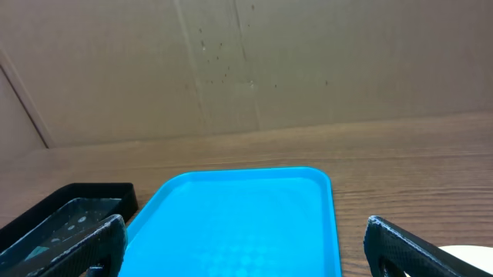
Prompt: In this image, how far are the gripper's fingertips from the tray at (240, 223) (millimetres)?
Response: around 272 mm

